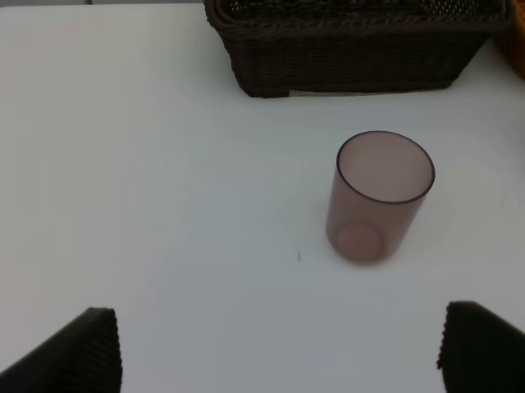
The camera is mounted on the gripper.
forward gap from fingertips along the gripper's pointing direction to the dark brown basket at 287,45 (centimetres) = 38.4
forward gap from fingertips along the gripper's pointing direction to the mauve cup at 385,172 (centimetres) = 26.3
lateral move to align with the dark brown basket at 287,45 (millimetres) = 19 right
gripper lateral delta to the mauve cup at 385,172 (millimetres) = 91 right
